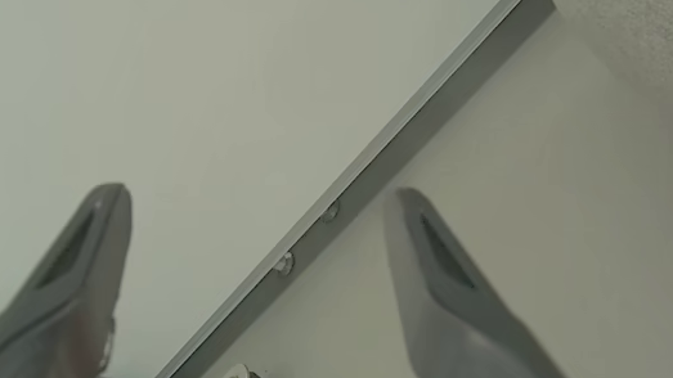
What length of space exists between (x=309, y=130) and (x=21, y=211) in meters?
0.348

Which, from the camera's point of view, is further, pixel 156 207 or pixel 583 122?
pixel 156 207

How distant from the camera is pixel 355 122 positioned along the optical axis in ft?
2.429

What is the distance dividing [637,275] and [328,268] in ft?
1.305

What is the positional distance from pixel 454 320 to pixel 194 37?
1.919 ft

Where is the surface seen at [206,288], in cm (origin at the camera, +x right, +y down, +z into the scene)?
(-17.5, 13.6, 84.9)

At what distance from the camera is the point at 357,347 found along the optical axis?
765 mm

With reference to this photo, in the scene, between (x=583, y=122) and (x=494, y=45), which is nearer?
(x=583, y=122)

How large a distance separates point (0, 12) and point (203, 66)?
20.5 cm

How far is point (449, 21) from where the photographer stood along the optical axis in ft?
2.260

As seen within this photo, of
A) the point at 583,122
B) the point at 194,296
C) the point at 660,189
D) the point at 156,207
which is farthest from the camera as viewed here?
the point at 194,296

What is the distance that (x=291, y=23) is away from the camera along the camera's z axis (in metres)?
0.640

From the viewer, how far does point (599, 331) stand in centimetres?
56.1

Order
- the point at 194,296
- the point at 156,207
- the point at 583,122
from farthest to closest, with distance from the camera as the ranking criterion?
the point at 194,296, the point at 156,207, the point at 583,122

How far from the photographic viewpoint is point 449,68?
28.64 inches

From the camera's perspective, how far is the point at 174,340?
0.897 metres

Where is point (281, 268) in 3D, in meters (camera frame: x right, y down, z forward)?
(-0.080, 0.114, 0.911)

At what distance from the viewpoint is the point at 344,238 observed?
85.9 cm

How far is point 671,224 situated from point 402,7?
12.31 inches

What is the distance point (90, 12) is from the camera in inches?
22.55

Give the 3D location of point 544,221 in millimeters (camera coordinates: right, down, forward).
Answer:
(194, 30, 637)

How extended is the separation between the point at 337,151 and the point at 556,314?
11.59 inches
